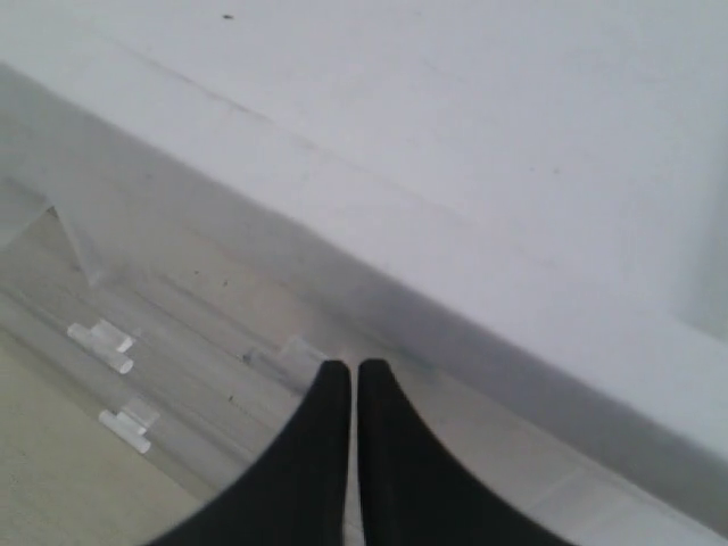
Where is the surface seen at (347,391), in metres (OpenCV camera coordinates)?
(-0.003, 0.026, 0.102)

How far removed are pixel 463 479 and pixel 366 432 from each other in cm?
2.0

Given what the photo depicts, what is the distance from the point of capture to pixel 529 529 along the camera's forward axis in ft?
0.199

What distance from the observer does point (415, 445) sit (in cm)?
8.3

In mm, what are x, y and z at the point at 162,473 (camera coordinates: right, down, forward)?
(-101, 112, 284)

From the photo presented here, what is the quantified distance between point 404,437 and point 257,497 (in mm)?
25

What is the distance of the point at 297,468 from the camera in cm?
7.6

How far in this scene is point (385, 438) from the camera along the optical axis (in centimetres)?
8.4

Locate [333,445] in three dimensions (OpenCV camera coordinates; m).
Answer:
(-0.004, 0.029, 0.084)

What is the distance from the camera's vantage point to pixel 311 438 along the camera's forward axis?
0.276ft

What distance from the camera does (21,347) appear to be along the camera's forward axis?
317 mm

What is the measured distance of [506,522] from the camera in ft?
0.209

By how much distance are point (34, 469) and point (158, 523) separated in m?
0.072

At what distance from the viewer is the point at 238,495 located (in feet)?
0.226

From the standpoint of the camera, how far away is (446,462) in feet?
0.253
